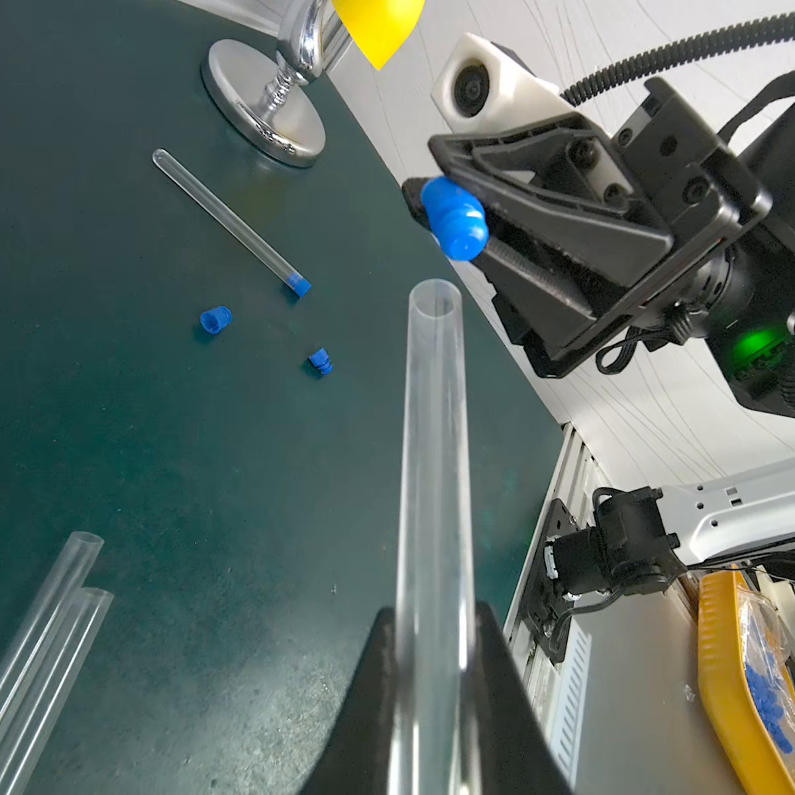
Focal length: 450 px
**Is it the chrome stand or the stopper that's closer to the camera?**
The stopper.

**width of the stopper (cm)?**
Around 1.6 centimetres.

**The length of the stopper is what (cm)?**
Around 2.6 centimetres.

